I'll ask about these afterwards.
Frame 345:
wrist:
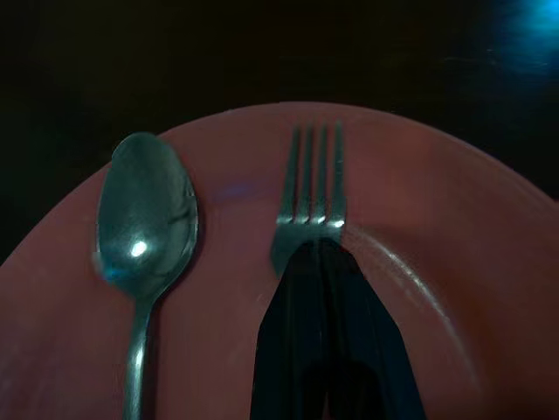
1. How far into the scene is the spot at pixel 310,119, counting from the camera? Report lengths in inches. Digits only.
5.1
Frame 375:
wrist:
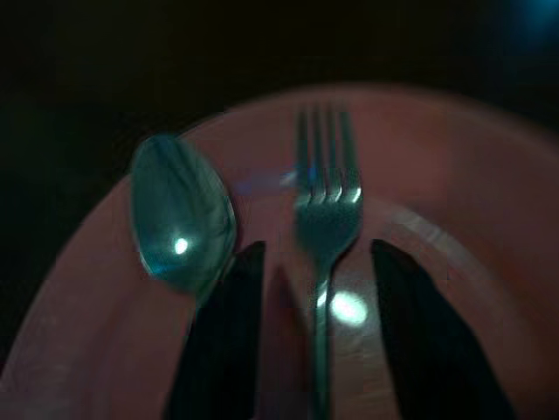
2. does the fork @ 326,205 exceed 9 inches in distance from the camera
no
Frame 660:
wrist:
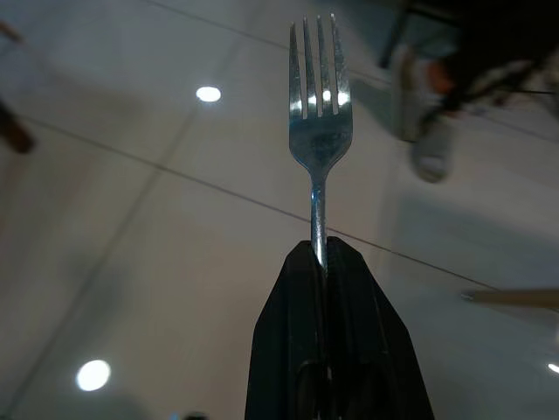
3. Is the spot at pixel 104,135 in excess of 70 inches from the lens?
no
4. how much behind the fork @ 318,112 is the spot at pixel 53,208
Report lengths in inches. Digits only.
28.0
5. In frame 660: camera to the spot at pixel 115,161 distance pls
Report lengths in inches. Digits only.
34.9
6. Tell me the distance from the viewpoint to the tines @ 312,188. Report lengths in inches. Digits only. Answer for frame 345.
4.7
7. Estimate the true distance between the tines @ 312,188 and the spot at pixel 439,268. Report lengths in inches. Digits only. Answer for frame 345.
1.8
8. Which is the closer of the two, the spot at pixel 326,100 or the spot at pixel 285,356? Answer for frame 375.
spot at pixel 285,356
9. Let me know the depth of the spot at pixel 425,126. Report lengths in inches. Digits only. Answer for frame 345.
4.6
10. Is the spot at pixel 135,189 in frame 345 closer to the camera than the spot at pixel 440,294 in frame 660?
yes
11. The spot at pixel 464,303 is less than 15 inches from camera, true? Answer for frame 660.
no
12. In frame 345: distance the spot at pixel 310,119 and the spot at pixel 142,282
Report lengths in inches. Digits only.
3.1
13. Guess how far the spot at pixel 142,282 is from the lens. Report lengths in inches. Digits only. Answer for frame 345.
4.4
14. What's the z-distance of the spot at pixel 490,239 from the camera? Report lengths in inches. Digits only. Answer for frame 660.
35.8
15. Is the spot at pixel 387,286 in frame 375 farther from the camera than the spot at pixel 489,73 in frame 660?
no
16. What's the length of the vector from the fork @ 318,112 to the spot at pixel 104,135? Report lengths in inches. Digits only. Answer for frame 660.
36.5
